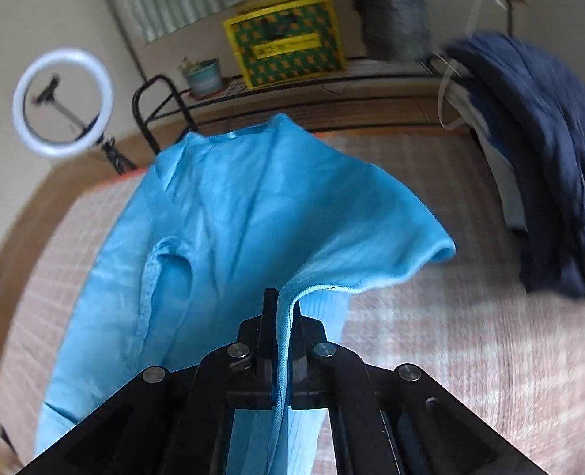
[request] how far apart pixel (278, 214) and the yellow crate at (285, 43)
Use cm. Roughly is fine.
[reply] 66 cm
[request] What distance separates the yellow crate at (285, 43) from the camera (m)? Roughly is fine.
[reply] 0.65 m
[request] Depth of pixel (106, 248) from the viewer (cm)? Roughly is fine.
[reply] 32 cm
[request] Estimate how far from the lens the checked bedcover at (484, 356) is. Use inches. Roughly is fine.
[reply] 6 in
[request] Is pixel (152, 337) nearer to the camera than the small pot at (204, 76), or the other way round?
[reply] Pixel (152, 337)
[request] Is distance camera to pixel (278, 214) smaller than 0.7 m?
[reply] Yes
